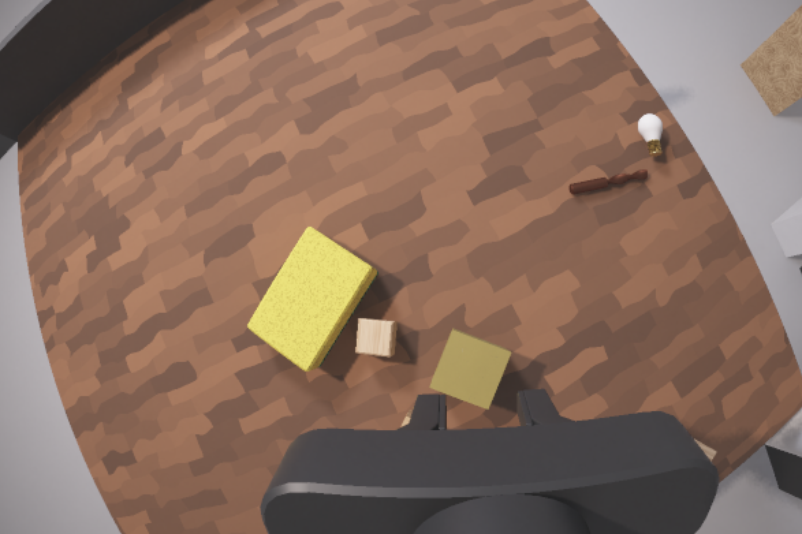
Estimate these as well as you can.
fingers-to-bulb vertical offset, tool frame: 5.1 inches up.
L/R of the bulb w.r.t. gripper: Right.
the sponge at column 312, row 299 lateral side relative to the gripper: Left.
